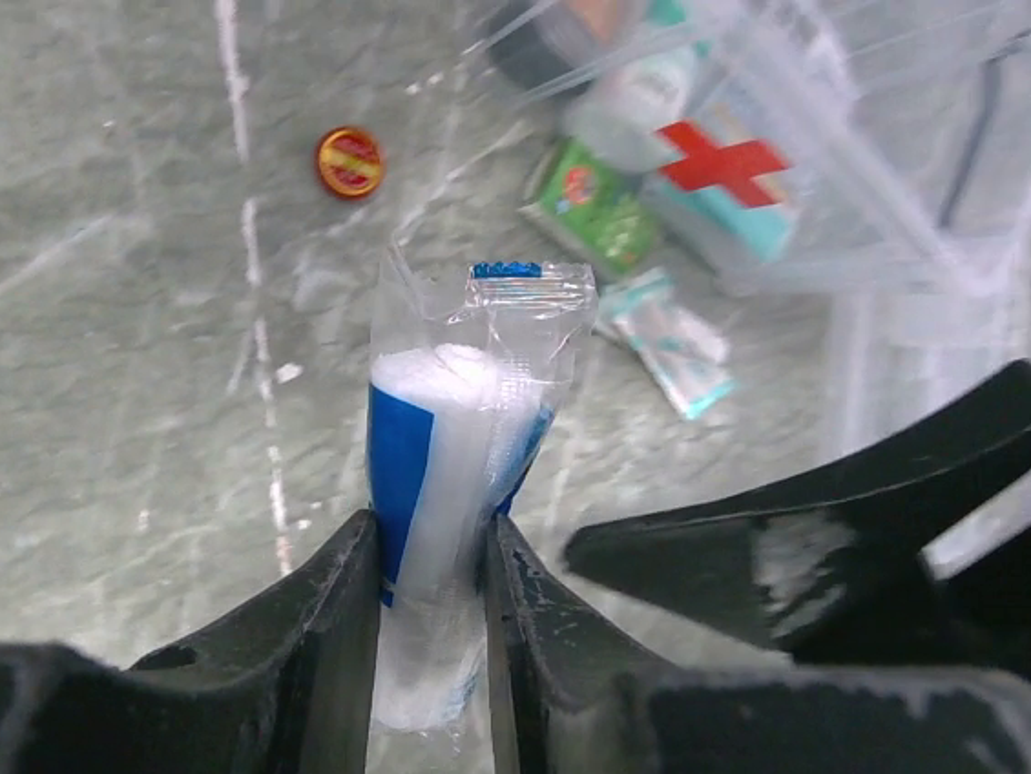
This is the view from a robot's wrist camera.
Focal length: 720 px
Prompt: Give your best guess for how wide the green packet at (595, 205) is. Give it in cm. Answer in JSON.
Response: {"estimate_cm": 3.9}

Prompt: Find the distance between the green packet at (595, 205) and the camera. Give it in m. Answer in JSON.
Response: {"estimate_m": 0.303}

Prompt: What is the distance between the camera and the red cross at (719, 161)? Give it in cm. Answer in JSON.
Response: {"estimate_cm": 27.6}

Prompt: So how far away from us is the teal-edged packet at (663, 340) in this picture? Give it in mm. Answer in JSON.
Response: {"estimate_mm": 344}

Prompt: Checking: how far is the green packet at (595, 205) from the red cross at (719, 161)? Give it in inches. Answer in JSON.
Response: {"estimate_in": 2.0}

